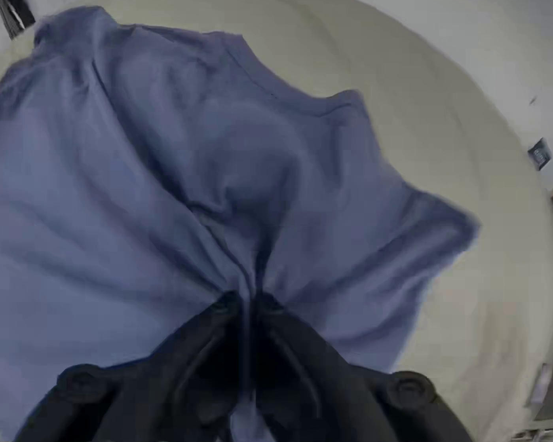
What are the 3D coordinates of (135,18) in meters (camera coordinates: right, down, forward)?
(-0.160, -0.239, 0.153)

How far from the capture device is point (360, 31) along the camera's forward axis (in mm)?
252

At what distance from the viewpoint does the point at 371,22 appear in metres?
0.292

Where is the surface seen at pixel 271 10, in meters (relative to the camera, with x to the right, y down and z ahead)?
(0.003, -0.272, 0.205)

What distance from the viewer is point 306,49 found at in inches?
7.50

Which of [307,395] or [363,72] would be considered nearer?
[307,395]

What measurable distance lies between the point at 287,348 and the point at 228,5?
34.0 cm

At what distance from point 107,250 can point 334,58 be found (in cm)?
28.1

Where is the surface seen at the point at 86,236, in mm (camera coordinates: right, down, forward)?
(-141, 15, 128)

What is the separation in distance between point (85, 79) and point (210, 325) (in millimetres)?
229

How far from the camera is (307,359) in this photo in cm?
6.9

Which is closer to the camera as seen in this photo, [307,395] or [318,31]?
[307,395]

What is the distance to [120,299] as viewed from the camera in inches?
5.05

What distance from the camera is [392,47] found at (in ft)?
0.882

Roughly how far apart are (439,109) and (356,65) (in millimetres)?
149

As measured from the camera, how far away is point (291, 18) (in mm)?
208

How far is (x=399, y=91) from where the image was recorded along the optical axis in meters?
0.215

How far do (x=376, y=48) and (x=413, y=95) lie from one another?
0.096m

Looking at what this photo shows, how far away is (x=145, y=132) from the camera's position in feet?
0.453

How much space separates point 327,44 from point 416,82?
0.149 m
